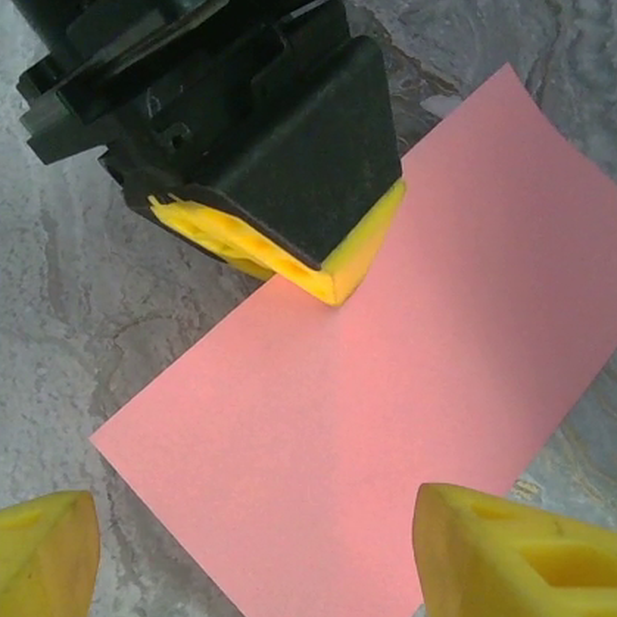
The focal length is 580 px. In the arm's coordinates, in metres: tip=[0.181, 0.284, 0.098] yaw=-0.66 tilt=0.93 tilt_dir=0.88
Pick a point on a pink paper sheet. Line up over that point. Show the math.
Pink paper sheet: at (283, 445)
Spot straight below the gripper: (248, 549)
Offset right in the image: about 0.010 m
Offset up in the image: about 0.027 m
Image right, in the arm's axes = (cos(yaw), sin(yaw)) = (cos(-0.66), sin(-0.66)) = (0.790, -0.613)
Image up, in the arm's axes = (-sin(yaw), cos(yaw)) = (0.613, 0.790)
Move = offset right * image right + offset up * image up = 0.010 * (0.790, -0.613) + 0.027 * (0.613, 0.790) = (0.024, 0.015) m
Target = tip + move = (0.181, 0.284) + (0.024, 0.015) = (0.205, 0.299) m
Distance to move = sqrt(0.024^2 + 0.015^2) = 0.028 m
Lined up before the move (within 0.02 m)? 0.028 >= 0.02, so no
